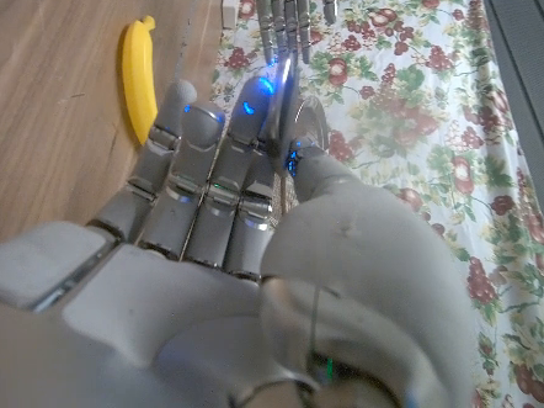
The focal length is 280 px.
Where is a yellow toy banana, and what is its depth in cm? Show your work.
Pixel: (137, 49)
Opposite edges: (124, 80), (153, 79)
Span in pixels = √((153 − 124)² + (80 − 79)²) = 29 px
Actual span ≈ 3.3 cm
Distance = focal length × actual span / span in pixels = 280 × 3.3 / 29 = 31.9 cm
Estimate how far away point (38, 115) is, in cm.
20.9
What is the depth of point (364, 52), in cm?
83.3
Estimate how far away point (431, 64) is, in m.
0.81
